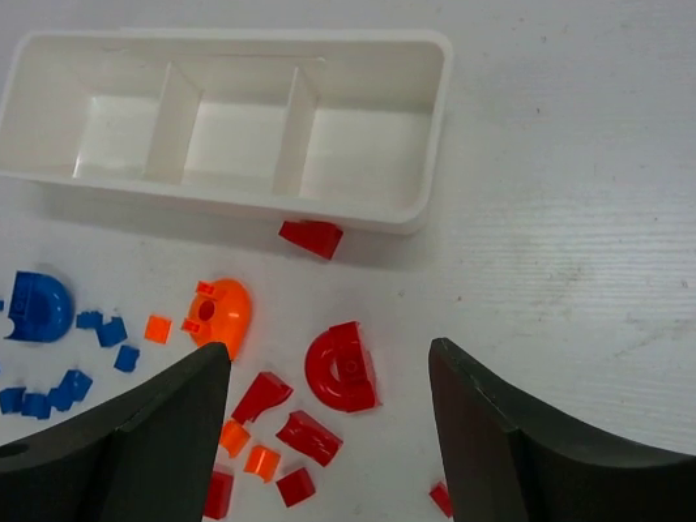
how far is pixel (580, 25) from the red brick located at (312, 238) in real life
Give it in millimetres. A rough figure will do.

198 mm

Estimate the camera's range to the red brick located at (312, 238). Give it in millimetres. A rough figure will do.

306 mm

What's the camera's distance to the red arch located at (341, 366)? Give it in millimetres. A rough figure will do.

282 mm

What's the range from the camera to pixel (307, 106)? Give it in millimetres. A rough figure will do.

318 mm

